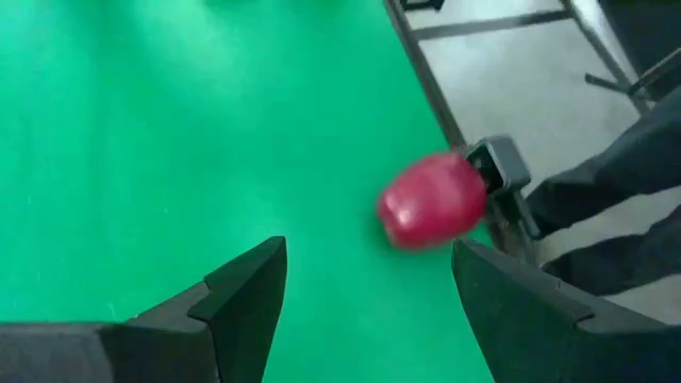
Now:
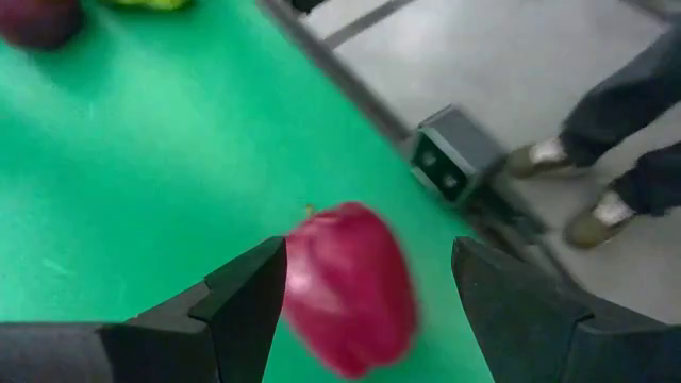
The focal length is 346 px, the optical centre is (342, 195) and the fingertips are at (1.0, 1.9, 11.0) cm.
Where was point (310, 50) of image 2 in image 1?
[403, 37]
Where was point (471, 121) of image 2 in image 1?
[516, 148]
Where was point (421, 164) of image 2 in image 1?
[472, 165]
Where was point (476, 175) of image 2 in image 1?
[509, 183]
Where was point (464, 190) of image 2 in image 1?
[495, 191]
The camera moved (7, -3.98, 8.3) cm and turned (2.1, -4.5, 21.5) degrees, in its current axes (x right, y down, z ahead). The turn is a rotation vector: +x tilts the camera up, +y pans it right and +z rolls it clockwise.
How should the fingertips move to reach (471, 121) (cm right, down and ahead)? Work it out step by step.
Match in image 1: (516, 148)
Lens distortion: small
With the camera's turn undone = (516, 148) rotated by (-2.1, 4.5, -21.5) degrees = (521, 91)
Shift in x = 521 - 471 = 50 px
Pixels from centre = 521 - 342 = 179 px
Depth = (focal length × move right - pixels from centre × move ahead) / shift = (346 × 7 - 179 × 8.3) / 50 = (2422 - 1485.7) / 50 = 936.3 / 50 = 18.7 cm
Right of the camera = (x - centre x) × depth / focal length = (471 - 342) × 18.7 / 346 = 7.0 cm
Down from the camera = (y - centre y) × depth / focal length = (121 - 195) × 18.7 / 346 = -4.0 cm
From the fingertips = (right, down, depth) - fingertips = (7.0, -4.0, 18.7) - (1.0, 1.9, 11.0) = (6.0, -5.9, 7.7) cm
Between the fingers? no
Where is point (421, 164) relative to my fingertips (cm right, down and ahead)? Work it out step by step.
Match in image 1: (472, 165)
Lens distortion: small
With the camera's turn undone = (472, 165) rotated by (-2.1, 4.5, -21.5) degrees = (484, 125)
Shift in x = 484 - 421 = 63 px
Pixels from centre = 484 - 342 = 142 px
Depth = (focal length × move right - pixels from centre × move ahead) / shift = (346 × 7 - 142 × 8.3) / 63 = (2422 - 1178.6) / 63 = 1243.4 / 63 = 19.7 cm
Right of the camera = (x - centre x) × depth / focal length = (421 - 342) × 19.7 / 346 = 4.5 cm
Down from the camera = (y - centre y) × depth / focal length = (164 - 195) × 19.7 / 346 = -1.8 cm
From the fingertips = (right, down, depth) - fingertips = (4.5, -1.8, 19.7) - (1.0, 1.9, 11.0) = (3.5, -3.7, 8.7) cm
Between the fingers? no
